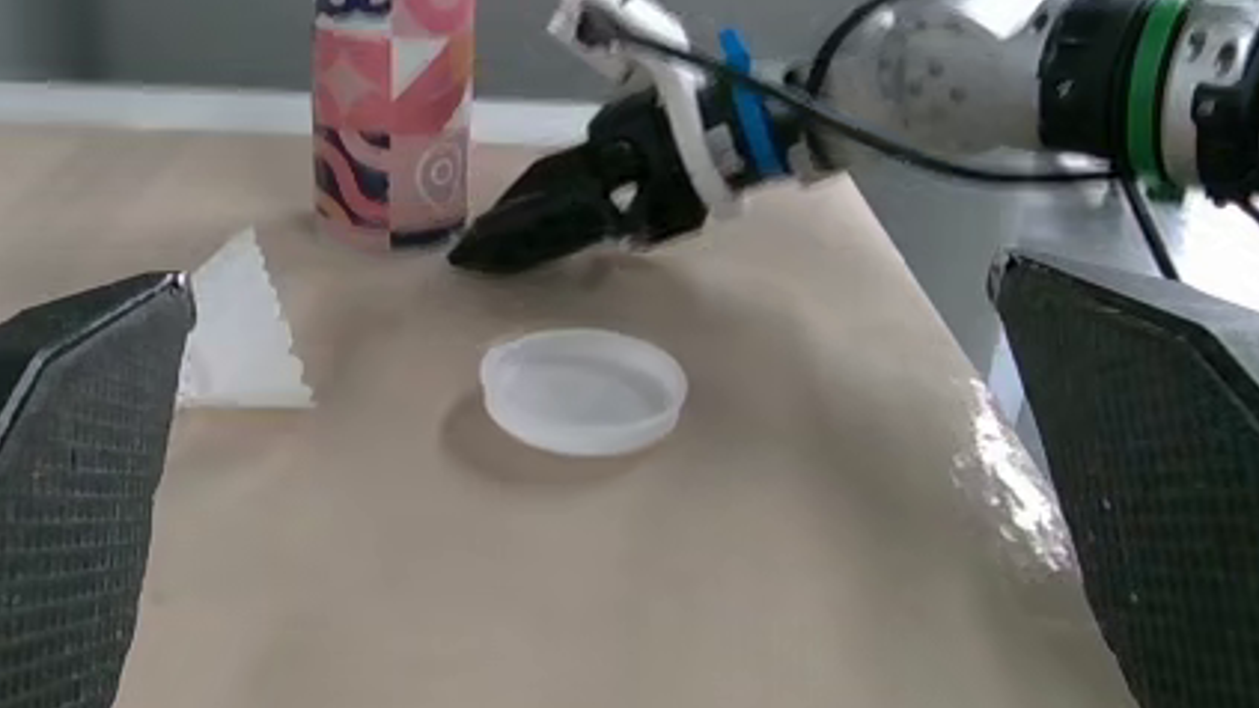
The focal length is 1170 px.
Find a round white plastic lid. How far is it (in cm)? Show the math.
Position in the image: (578, 394)
Endpoints: (483, 394), (686, 394)
Apparent size = 686 - 483 = 203 px
True size ≈ 6.6 cm
Depth = focal length * true size / apparent size = 1170 * 6.6 / 203 = 38.0 cm
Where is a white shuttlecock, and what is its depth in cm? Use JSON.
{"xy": [236, 364], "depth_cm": 36.8}
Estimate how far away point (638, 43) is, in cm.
45.9
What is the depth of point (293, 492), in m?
0.336
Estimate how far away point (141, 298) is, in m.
0.090
